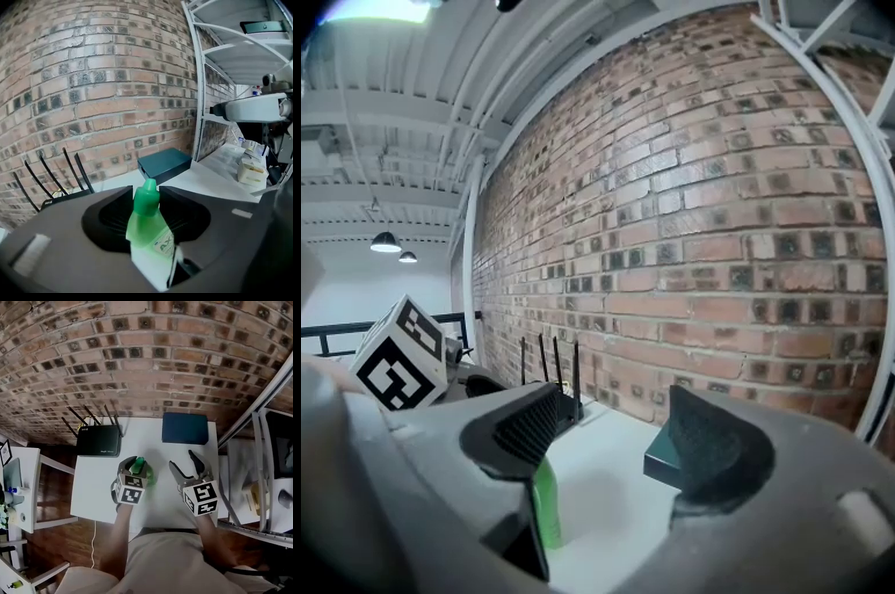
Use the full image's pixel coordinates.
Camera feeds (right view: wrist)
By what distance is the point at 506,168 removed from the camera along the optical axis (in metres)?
1.138

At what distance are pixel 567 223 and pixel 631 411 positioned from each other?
26.25 inches

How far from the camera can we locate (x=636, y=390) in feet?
1.461

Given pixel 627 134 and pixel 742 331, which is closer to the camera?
pixel 742 331

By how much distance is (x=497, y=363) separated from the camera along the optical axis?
132.4 centimetres

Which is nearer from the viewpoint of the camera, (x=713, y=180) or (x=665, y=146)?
(x=713, y=180)

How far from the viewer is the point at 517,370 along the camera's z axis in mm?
1019

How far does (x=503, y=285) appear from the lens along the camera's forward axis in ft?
3.576

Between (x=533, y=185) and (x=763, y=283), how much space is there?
3.353ft

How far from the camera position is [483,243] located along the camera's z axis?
1.492 m

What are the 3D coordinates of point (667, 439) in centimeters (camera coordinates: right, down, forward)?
(13.7, 29.5, 28.6)

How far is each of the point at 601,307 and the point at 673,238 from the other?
0.273m

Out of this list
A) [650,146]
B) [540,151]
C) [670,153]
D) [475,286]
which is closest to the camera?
[670,153]

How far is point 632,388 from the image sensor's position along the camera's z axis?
456 mm

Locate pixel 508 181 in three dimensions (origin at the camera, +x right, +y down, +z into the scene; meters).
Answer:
(-0.675, -0.844, 1.093)

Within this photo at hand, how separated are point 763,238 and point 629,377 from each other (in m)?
0.462

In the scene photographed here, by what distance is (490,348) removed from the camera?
144.0 cm
